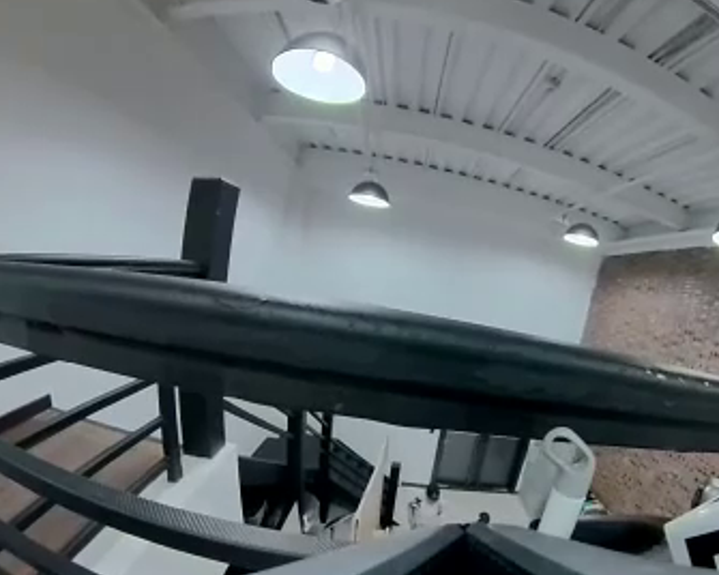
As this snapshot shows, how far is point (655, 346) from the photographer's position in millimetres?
3187

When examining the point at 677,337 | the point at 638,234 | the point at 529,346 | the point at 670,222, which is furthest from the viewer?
the point at 638,234

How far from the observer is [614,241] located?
4907 millimetres

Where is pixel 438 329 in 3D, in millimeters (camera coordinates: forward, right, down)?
(209, 51, 27)

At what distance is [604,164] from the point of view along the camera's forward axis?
10.801 feet

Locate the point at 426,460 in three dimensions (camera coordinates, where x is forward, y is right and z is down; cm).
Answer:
(542.8, 113.7, 323.5)

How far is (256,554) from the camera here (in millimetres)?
240

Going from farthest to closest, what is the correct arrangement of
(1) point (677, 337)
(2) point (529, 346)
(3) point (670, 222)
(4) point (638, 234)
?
(4) point (638, 234) > (3) point (670, 222) > (1) point (677, 337) > (2) point (529, 346)

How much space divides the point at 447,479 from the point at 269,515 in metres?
3.76

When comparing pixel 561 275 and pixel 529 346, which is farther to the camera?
pixel 561 275

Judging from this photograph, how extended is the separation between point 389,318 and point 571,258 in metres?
6.24

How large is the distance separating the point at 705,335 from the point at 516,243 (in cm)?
334.8

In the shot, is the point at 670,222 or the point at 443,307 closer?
the point at 670,222

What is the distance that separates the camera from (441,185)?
17.641ft

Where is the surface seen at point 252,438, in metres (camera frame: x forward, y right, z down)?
(4.727, -1.752, 2.215)

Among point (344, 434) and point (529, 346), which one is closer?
point (529, 346)

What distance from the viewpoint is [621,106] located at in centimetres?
223.3

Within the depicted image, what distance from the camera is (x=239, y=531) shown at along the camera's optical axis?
0.26m

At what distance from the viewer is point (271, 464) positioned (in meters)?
2.56

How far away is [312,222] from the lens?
5608 millimetres

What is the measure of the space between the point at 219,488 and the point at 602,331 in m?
5.84

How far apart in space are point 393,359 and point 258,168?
4555 mm

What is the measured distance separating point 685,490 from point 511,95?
4.71 meters
